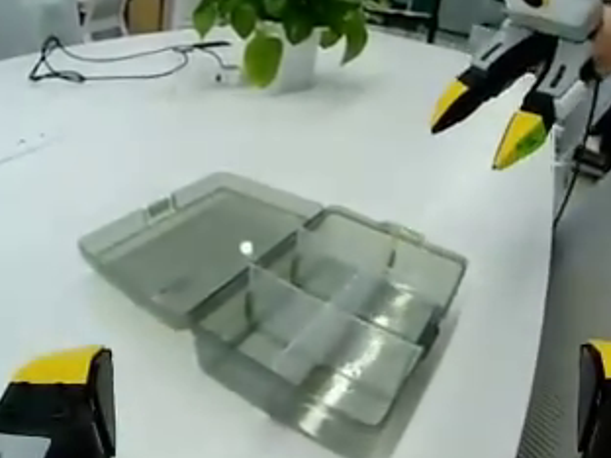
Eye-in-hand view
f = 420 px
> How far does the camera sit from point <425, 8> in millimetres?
approx. 1849 millimetres
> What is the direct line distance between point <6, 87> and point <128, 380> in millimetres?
approx. 703 millimetres
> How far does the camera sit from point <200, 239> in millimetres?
approx. 304 millimetres
